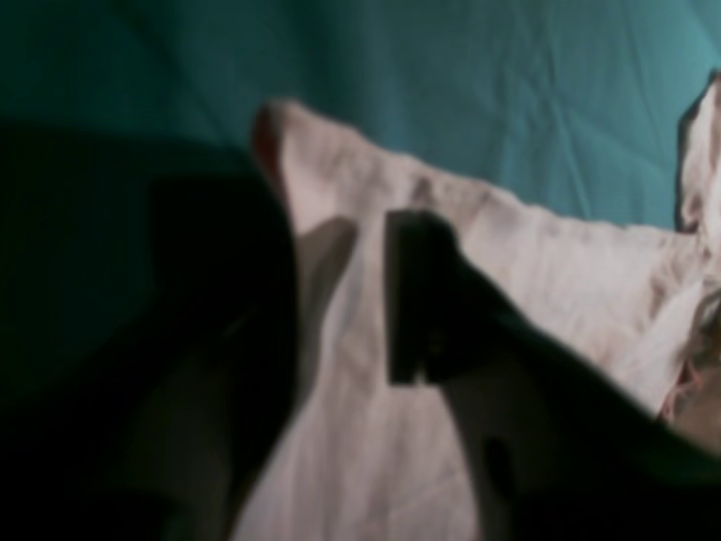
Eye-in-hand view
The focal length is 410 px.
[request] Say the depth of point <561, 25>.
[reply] The camera's distance to point <561, 25> comes out to 203 mm.
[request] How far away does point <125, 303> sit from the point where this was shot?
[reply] From the viewpoint of this photo, point <125, 303> is 93 mm away.
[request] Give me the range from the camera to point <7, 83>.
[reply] The image puts point <7, 83> at a depth of 76 mm.
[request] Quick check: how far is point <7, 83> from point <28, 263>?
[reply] As the crow flies, point <7, 83> to point <28, 263> is 34 mm.
